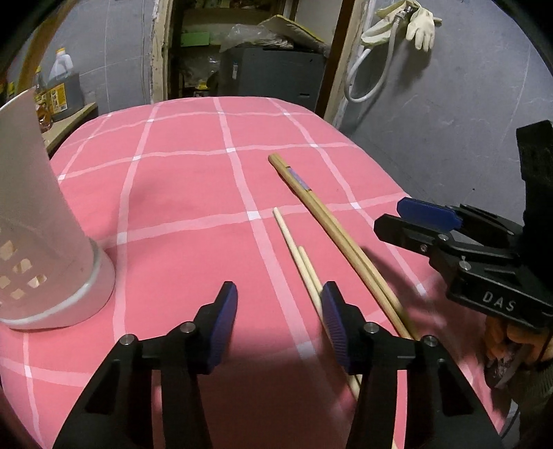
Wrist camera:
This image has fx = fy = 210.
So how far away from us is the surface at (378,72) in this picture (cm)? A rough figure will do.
60 centimeters.
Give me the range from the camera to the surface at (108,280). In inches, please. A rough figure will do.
4 inches.
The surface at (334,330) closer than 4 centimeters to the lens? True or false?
False.
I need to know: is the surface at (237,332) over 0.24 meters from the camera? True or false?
False.
